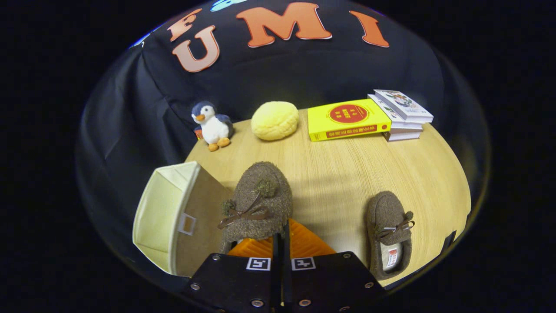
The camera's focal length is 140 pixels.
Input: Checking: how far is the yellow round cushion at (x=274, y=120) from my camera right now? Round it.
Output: Around 42 cm.
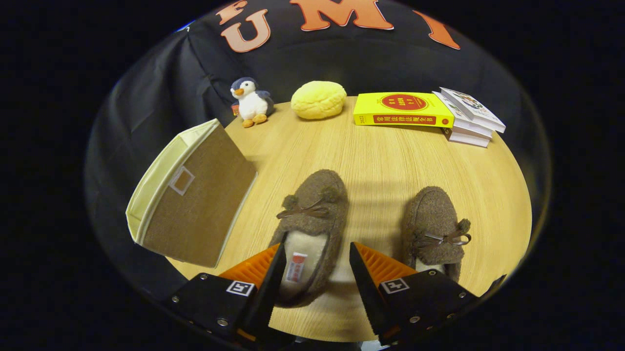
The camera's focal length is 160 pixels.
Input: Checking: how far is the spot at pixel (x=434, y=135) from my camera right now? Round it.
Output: Around 31 cm.
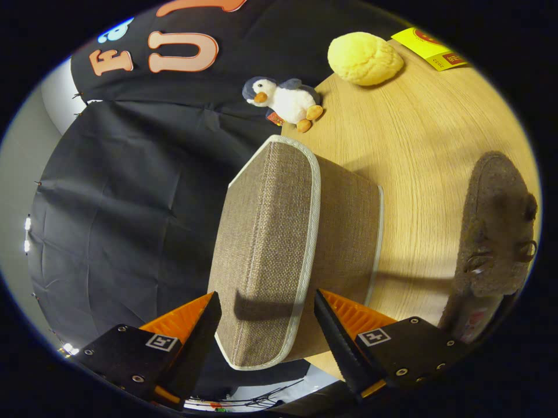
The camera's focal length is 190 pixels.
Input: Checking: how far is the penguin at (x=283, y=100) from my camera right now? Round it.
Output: Around 42 cm.
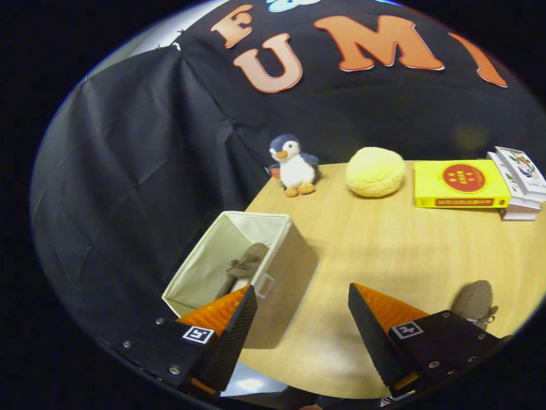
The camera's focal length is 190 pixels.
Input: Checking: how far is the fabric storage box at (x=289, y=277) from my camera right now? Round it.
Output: Around 30 cm.
